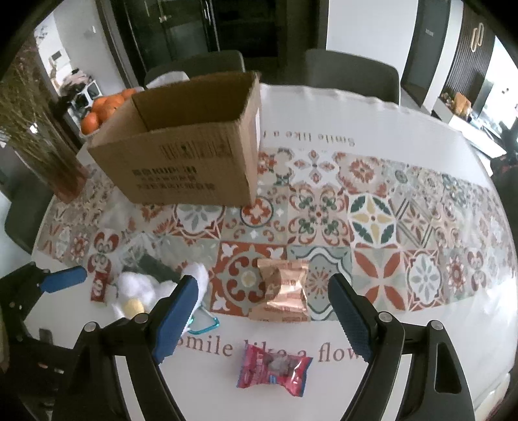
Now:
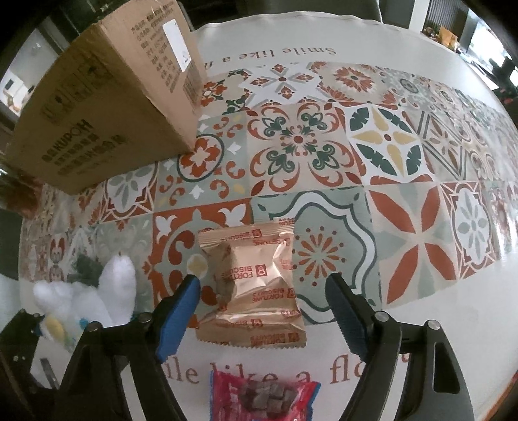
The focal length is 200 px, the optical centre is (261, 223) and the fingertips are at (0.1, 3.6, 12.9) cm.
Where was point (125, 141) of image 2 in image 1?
[213, 189]
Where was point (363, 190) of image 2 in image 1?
[350, 250]
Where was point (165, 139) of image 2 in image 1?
[239, 195]
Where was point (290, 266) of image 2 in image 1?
[304, 285]
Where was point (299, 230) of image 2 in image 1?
[311, 267]
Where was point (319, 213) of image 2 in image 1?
[323, 260]
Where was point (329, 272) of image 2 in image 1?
[324, 292]
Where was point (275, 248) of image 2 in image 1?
[300, 273]
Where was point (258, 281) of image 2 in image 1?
[291, 288]
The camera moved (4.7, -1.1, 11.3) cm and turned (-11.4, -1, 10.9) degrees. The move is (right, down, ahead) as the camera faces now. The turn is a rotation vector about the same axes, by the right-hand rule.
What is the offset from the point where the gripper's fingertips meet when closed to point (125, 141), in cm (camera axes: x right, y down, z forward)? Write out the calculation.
Same point in image 1: (213, 189)
Lens distortion: too large to triangulate
Depth: about 13.5 cm
Right of the camera: about -12.1 cm
Down from the camera: about -7.2 cm
Offset = (right, down, depth) - fingertips = (-12.1, -7.2, 13.5) - (0.1, 3.6, 12.9) = (-12.2, -10.8, 0.6) cm
Between the fingers? no
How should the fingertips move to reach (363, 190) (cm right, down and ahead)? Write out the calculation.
Same point in image 1: (350, 250)
Lens distortion: too large to triangulate
Depth: about 14.5 cm
Right of the camera: about 8.1 cm
Down from the camera: about -2.6 cm
Offset = (right, down, depth) - fingertips = (8.1, -2.6, 14.5) - (0.1, 3.6, 12.9) = (8.0, -6.2, 1.6) cm
Between the fingers? no
